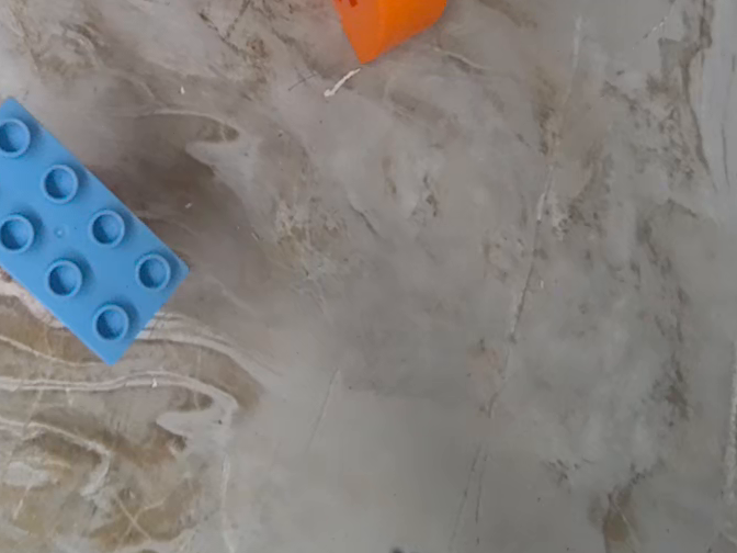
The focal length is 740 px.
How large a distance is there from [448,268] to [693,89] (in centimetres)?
14.8

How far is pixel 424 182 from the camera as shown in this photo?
0.311 meters

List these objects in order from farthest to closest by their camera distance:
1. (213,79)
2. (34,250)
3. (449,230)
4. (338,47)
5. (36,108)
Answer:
(449,230), (338,47), (213,79), (36,108), (34,250)

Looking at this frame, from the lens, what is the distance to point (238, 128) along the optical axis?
10.83 inches

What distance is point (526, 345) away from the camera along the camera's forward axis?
1.103 feet

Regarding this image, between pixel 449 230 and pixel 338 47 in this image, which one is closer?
pixel 338 47

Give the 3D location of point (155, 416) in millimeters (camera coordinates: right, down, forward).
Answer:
(-80, 47, 270)

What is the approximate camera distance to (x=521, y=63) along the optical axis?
1.071 feet

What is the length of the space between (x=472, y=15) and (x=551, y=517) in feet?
0.658

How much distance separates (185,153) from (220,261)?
41 millimetres

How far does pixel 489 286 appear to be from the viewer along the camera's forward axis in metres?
0.327

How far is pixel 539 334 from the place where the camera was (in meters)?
0.339

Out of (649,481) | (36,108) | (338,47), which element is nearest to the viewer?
(36,108)

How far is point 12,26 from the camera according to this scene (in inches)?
9.32

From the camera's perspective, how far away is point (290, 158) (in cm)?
28.5

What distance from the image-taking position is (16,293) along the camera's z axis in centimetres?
24.5

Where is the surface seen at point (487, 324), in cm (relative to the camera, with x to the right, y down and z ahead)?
(4.6, 1.6, 32.7)

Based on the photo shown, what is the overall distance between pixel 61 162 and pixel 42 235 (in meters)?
0.018

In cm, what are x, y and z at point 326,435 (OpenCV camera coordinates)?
(-1.9, 5.6, 30.0)

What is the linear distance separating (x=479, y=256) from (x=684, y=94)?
0.419ft

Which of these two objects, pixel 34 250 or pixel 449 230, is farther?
pixel 449 230

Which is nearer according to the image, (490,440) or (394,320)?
(394,320)

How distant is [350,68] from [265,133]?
0.044 metres
